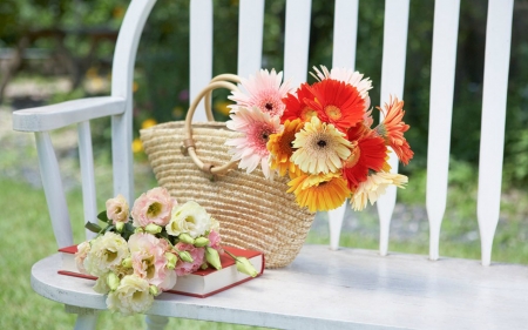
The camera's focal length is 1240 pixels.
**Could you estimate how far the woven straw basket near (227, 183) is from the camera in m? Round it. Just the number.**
1.5

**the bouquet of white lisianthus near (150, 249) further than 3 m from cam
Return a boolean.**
false

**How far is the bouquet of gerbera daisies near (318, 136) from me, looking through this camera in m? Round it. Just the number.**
1.4

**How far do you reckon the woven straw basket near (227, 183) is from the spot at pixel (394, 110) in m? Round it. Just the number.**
0.2

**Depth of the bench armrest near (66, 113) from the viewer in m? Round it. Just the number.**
1.5

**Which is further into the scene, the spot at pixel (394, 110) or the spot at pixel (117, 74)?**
spot at pixel (117, 74)

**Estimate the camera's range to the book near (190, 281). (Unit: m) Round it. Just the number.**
1.3

